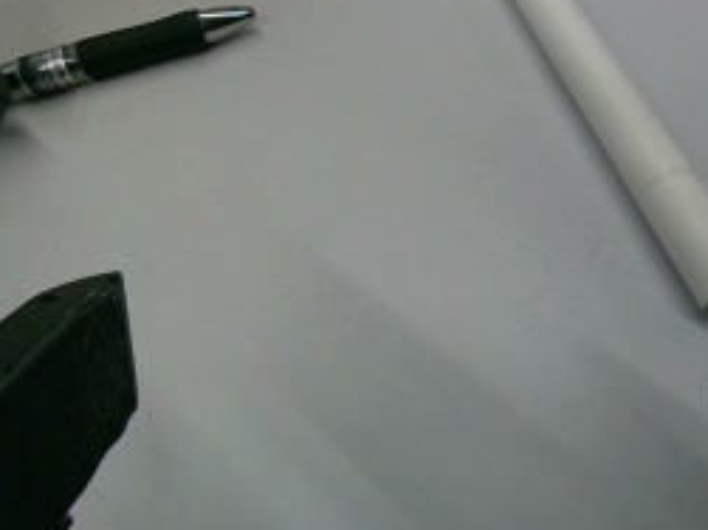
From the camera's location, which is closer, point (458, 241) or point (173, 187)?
point (458, 241)

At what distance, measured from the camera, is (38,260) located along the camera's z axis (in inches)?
6.33

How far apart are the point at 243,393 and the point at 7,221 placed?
0.089 metres

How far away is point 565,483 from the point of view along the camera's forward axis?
113 millimetres

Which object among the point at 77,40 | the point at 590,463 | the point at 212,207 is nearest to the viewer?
the point at 590,463

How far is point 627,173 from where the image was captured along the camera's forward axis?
13.5 cm

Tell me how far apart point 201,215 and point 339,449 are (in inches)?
2.77

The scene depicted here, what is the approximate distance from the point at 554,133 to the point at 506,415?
0.236 ft

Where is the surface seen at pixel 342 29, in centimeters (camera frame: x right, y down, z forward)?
(-0.3, -7.0, 18.2)

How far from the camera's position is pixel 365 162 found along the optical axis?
157mm

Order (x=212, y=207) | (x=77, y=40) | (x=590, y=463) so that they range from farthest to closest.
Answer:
(x=77, y=40) > (x=212, y=207) > (x=590, y=463)

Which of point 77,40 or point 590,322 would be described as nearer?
point 590,322

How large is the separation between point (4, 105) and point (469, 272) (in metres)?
0.140

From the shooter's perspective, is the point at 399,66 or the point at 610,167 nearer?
the point at 610,167

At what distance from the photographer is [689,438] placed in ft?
0.371

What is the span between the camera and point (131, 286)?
5.97 inches

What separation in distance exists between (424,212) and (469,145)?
2.3 centimetres

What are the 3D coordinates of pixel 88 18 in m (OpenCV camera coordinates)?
(-0.089, -0.083, 0.206)

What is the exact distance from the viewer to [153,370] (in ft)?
0.458

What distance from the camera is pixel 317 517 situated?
0.119m

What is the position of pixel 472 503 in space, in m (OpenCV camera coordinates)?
(0.022, 0.044, 0.115)

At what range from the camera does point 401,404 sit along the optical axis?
0.126 meters

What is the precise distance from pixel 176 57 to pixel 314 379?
0.114m
